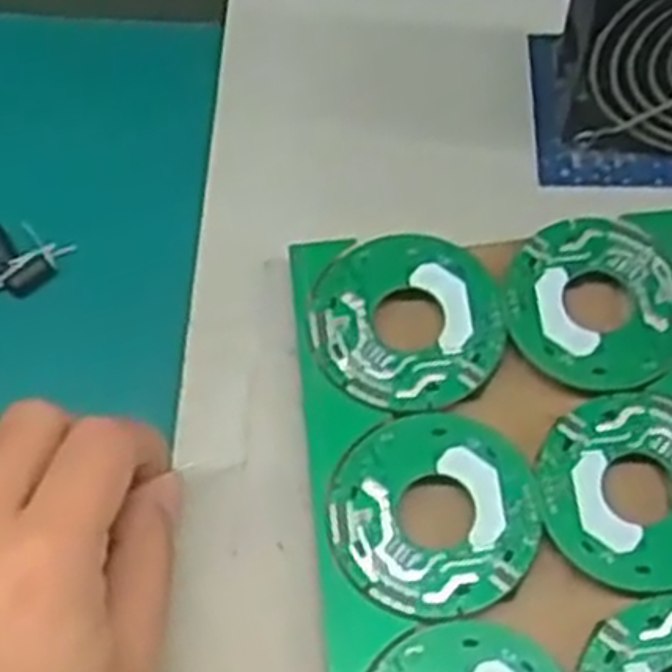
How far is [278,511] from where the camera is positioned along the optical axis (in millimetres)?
418

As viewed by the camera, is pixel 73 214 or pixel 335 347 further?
pixel 73 214

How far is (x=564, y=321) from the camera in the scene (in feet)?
1.397

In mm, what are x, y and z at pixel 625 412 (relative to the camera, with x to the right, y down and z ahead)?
(100, 26, 413)

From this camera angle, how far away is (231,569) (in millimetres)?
411

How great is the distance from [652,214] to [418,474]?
0.440 ft

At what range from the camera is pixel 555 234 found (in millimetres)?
444

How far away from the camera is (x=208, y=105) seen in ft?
1.576

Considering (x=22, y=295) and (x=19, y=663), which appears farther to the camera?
(x=22, y=295)

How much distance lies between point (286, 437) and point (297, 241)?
0.078m

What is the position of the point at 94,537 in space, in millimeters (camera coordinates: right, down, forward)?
(-67, 56, 344)

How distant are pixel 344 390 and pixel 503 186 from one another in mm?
111

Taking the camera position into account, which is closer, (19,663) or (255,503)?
(19,663)

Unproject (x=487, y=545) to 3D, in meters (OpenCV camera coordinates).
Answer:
(0.049, 0.068, 0.393)

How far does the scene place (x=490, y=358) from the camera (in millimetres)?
422

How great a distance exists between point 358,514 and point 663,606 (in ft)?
0.337

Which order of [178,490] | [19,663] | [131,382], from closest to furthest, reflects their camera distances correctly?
1. [19,663]
2. [178,490]
3. [131,382]

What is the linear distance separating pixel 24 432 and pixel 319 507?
0.327ft

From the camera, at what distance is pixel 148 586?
371 millimetres

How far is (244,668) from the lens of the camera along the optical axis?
0.394 m

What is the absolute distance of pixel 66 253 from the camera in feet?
1.502

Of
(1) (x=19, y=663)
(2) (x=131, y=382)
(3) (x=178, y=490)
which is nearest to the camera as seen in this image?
(1) (x=19, y=663)

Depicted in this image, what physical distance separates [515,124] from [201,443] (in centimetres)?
17.9
